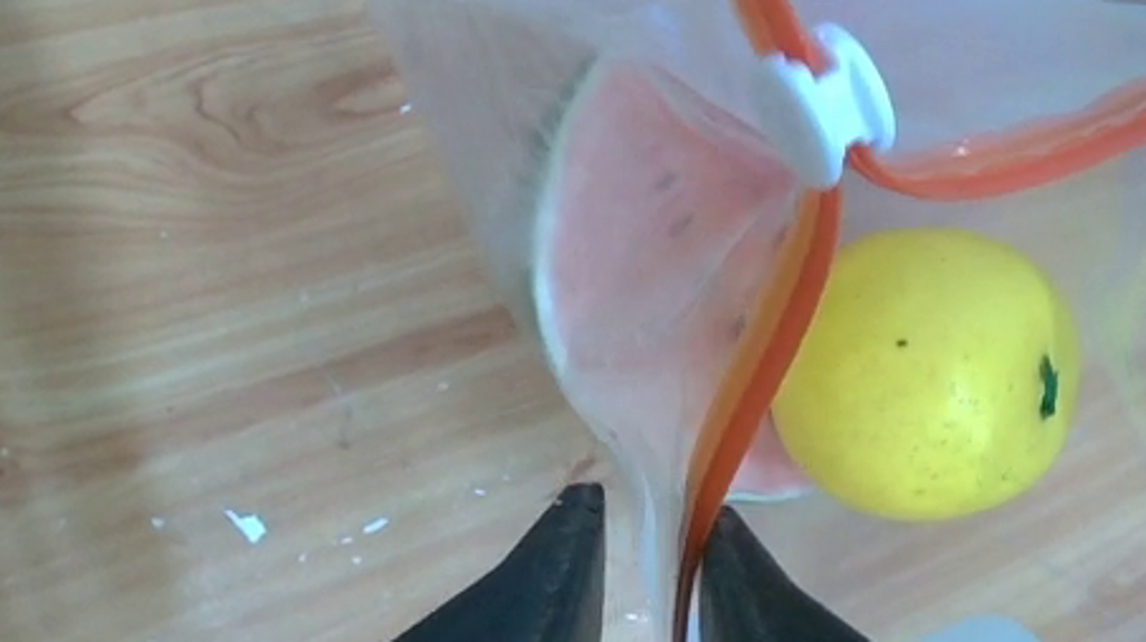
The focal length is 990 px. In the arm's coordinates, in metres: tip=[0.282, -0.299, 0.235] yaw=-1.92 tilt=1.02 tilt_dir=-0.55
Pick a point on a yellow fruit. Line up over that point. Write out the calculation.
Yellow fruit: at (927, 400)
Spot straight below the gripper: (473, 512)
Offset right in the image ≈ 0.085 m
Offset up in the image ≈ 0.029 m
Image right, in the arm's axes = (cos(yaw), sin(yaw)) = (cos(-1.92), sin(-1.92)) = (-0.342, -0.940)
Image up, in the arm's axes = (-sin(yaw), cos(yaw)) = (0.940, -0.342)
Move = offset right × image right + offset up × image up = 0.085 × (-0.342, -0.940) + 0.029 × (0.940, -0.342) = (-0.002, -0.090) m
Target = tip + move = (0.282, -0.299) + (-0.002, -0.090) = (0.280, -0.389) m
Length of the move = √((-0.002)² + (-0.090)²) = 0.090 m
Lined up before the move (within 0.02 m)? 0.090 ≥ 0.02, so no
